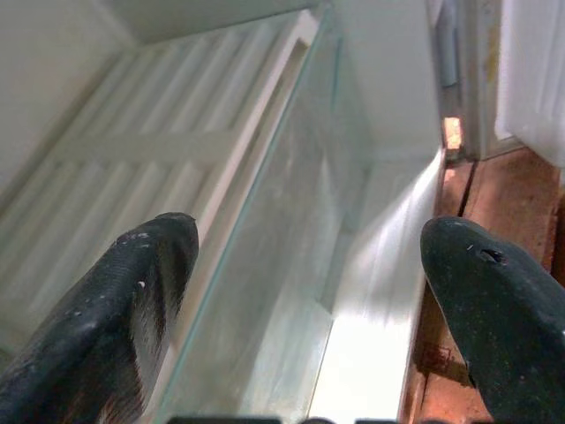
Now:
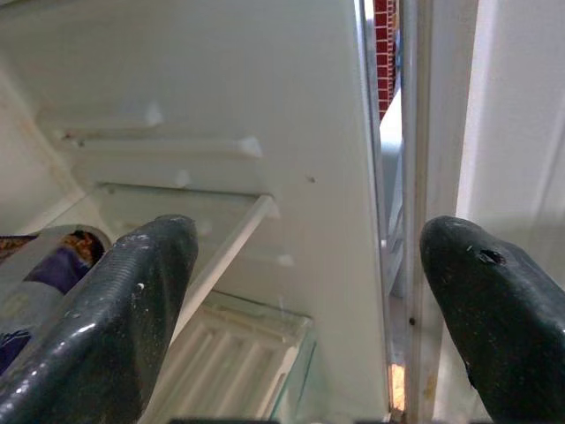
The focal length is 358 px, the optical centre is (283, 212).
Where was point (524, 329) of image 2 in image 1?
on the gripper
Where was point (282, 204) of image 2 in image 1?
out of view
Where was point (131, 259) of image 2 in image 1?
on the gripper
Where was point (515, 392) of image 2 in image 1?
on the gripper
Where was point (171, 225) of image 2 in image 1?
on the gripper
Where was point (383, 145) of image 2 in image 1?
out of view
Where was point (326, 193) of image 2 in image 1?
out of view
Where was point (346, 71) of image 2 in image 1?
out of view
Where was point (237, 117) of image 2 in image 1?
out of view
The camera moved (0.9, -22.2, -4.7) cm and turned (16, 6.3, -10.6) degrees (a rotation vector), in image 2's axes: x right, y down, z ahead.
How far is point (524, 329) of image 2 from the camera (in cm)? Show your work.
In image 1: it moves with the camera, so can't triangulate
Depth ≈ 6.1 cm
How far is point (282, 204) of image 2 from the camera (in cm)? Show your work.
In image 1: out of view, so can't triangulate
Depth ≈ 28.7 cm
